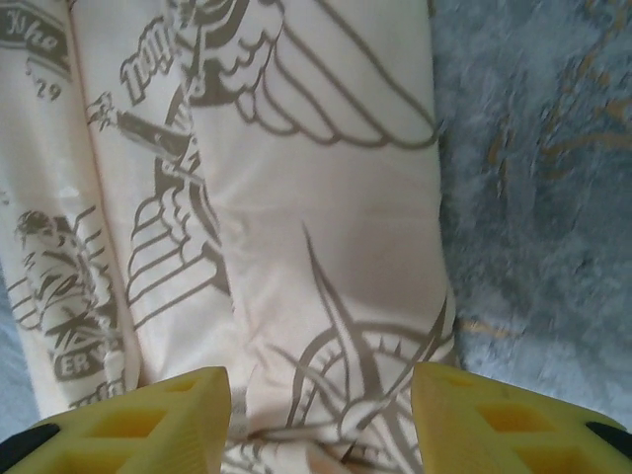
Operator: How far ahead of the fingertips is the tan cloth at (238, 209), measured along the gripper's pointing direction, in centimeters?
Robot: 5.1 centimeters
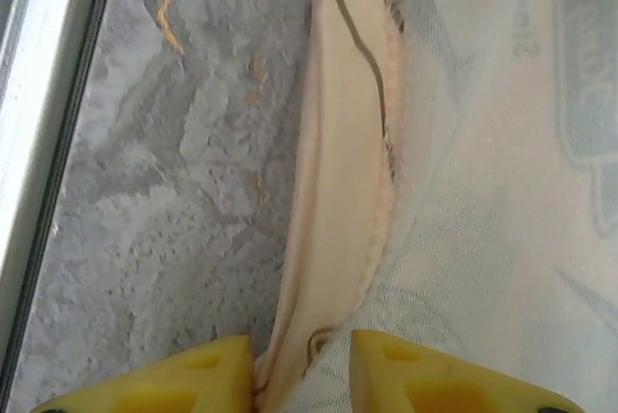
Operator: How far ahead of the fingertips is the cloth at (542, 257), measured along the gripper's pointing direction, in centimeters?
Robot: 3.1 centimeters
